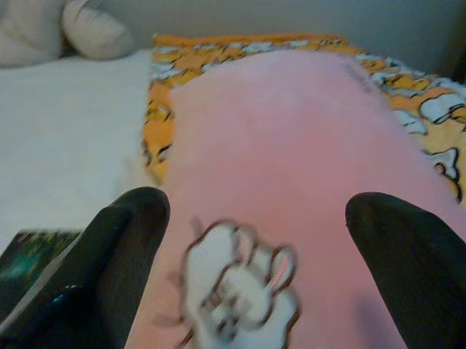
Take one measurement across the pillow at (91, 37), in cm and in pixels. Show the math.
Actual size ≈ 16.6 cm
Edges: (80, 53), (109, 14)
Size in the image = √((109 − 80)² + (53 − 14)²) = 49 px
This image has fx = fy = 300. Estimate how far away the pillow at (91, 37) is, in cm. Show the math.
Depth = focal length × actual size ÷ size in the image = 300 × 16.6 ÷ 49 = 101.6 cm
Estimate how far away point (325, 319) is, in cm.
14.7
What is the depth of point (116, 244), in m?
0.066
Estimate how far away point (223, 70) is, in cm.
32.6
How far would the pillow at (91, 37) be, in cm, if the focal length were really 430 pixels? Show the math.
Depth = focal length × actual size ÷ size in the image = 430 × 16.6 ÷ 49 = 145.7 cm
